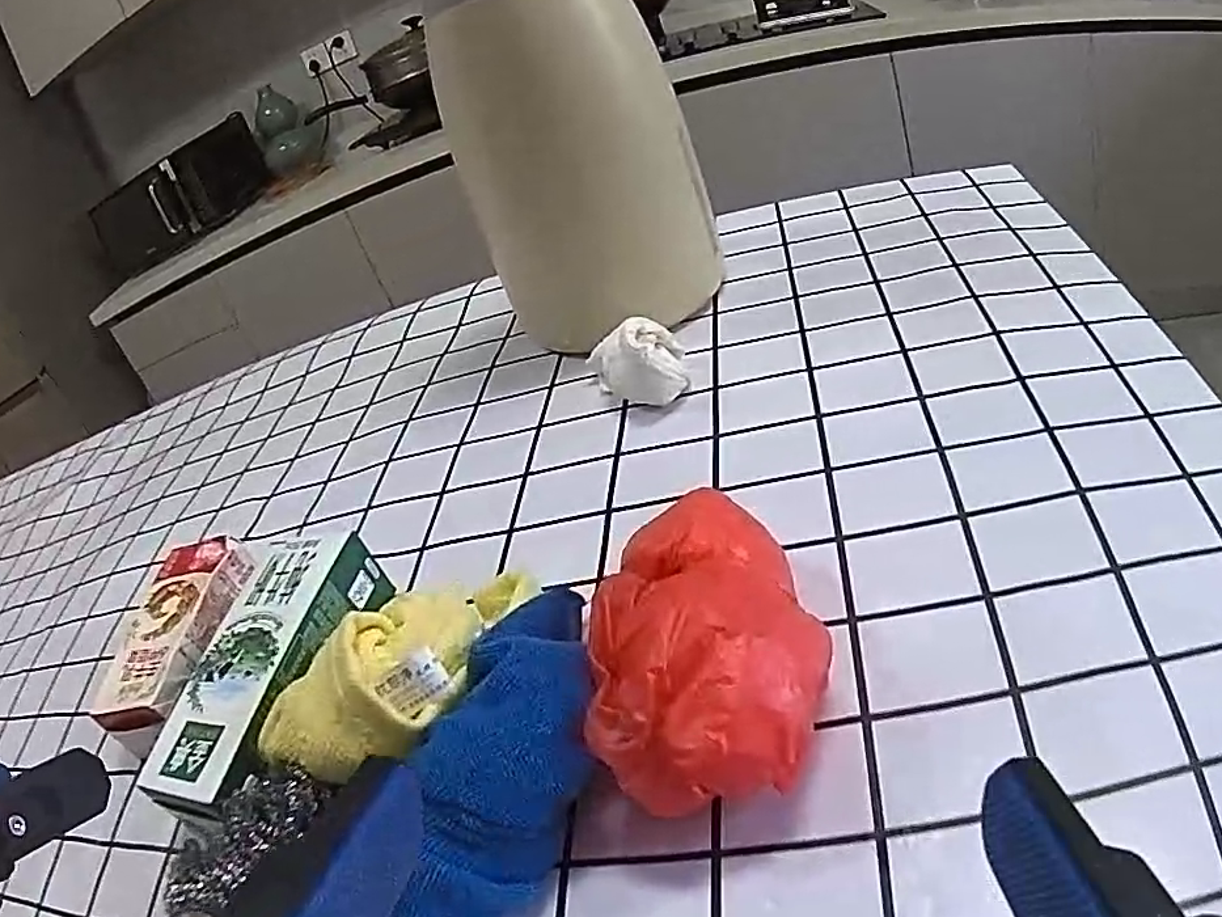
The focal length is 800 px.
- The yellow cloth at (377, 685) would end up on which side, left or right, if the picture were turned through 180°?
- right
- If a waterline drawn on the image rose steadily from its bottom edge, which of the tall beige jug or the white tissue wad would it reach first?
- the white tissue wad
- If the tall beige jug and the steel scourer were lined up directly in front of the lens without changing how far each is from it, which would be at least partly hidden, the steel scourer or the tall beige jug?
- the tall beige jug
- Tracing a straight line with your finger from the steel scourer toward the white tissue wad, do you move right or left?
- right
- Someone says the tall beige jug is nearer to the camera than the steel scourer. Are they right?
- no
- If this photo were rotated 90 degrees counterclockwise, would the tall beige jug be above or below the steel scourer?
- above
